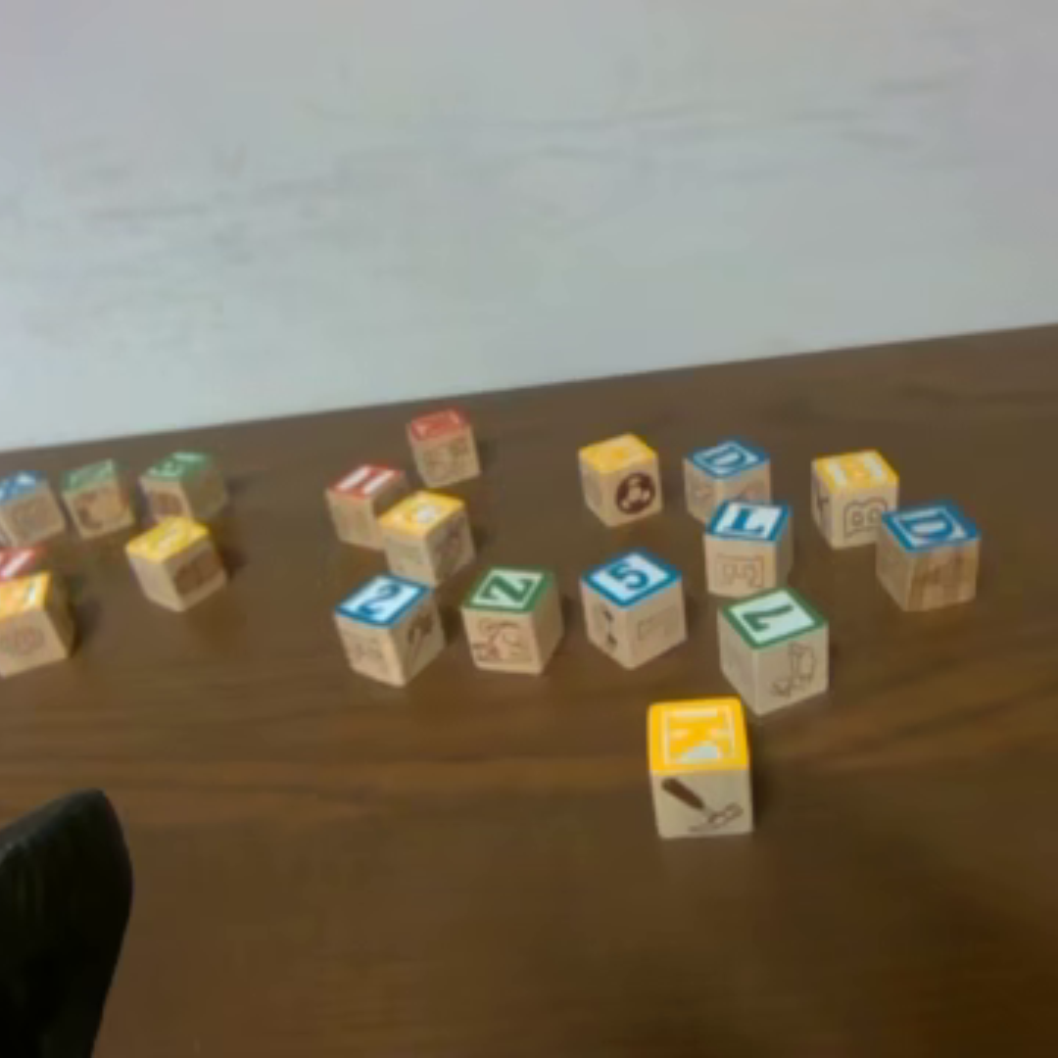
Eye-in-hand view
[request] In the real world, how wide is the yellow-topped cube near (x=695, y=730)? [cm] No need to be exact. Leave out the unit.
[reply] 3
